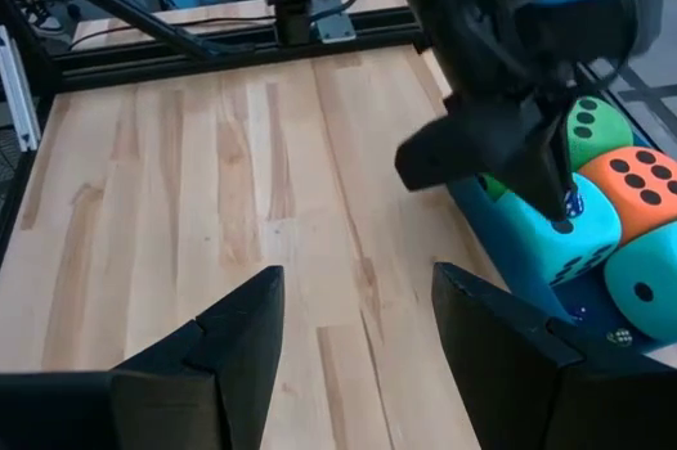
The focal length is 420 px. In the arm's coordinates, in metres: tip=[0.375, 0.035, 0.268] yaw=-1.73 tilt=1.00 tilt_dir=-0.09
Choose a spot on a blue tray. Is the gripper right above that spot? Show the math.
Blue tray: pixel (577, 301)
Going straight down, the gripper lands at: (374, 446)
Offset right in the image ~ 0.194 m
Offset up in the image ~ 0.117 m
Image right, in the arm's axes = (cos(yaw), sin(yaw)) = (cos(-1.73), sin(-1.73)) = (-0.159, -0.987)
Image up, in the arm's axes = (-sin(yaw), cos(yaw)) = (0.987, -0.159)
Move = offset right * image right + offset up * image up = 0.194 * (-0.159, -0.987) + 0.117 * (0.987, -0.159) = (0.085, -0.210) m
Goal = tip + move = (0.375, 0.035) + (0.085, -0.210) = (0.460, -0.175) m
Distance to move = sqrt(0.085**2 + (-0.210)**2) = 0.227 m
Lined up (within 0.02 m)? 0.227 >= 0.02, so no
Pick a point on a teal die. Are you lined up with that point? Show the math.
Teal die: pixel (673, 271)
Going straight down, the gripper lands at: (374, 446)
Offset right in the image ~ 0.238 m
Offset up in the image ~ 0.107 m
Image right, in the arm's axes = (cos(yaw), sin(yaw)) = (cos(-1.73), sin(-1.73)) = (-0.159, -0.987)
Image up, in the arm's axes = (-sin(yaw), cos(yaw)) = (0.987, -0.159)
Move = offset right * image right + offset up * image up = 0.238 * (-0.159, -0.987) + 0.107 * (0.987, -0.159) = (0.068, -0.252) m
Goal = tip + move = (0.375, 0.035) + (0.068, -0.252) = (0.443, -0.217) m
Distance to move = sqrt(0.068**2 + (-0.252)**2) = 0.261 m
Lined up (within 0.02 m)? 0.261 >= 0.02, so no
